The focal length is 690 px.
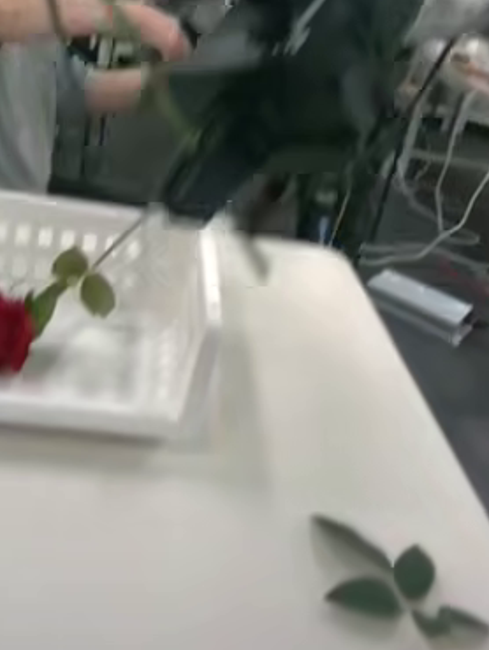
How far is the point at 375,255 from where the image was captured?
3017mm

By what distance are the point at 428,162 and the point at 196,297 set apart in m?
3.874

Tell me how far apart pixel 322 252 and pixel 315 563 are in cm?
60.2

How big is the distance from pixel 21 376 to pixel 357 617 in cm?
35.9

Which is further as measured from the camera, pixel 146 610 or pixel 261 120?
pixel 146 610

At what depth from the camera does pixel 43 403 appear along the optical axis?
22.98 inches

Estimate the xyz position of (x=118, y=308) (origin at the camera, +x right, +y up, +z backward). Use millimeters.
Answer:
(-143, 21, -795)

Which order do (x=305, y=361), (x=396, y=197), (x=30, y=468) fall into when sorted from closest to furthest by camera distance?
(x=30, y=468), (x=305, y=361), (x=396, y=197)

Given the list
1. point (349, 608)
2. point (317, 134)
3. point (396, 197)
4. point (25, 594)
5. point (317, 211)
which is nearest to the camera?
point (317, 134)

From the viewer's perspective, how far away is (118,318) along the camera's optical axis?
77.9 centimetres

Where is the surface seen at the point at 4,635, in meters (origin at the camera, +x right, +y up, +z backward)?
(-0.149, -0.191, -0.457)

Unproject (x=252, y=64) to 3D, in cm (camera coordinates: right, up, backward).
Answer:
(0.4, 12.2, -30.9)

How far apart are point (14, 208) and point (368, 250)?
8.034 ft

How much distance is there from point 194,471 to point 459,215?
3370mm

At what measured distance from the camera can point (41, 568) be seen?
50.2 centimetres

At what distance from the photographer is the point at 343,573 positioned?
1.810 feet

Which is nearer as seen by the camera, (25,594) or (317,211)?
(25,594)

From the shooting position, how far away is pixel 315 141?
313 mm

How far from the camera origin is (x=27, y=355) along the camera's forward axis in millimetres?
657

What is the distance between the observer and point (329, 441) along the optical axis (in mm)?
681

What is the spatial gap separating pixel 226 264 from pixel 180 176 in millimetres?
641

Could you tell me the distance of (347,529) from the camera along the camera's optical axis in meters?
0.582

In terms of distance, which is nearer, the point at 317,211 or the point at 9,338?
the point at 9,338
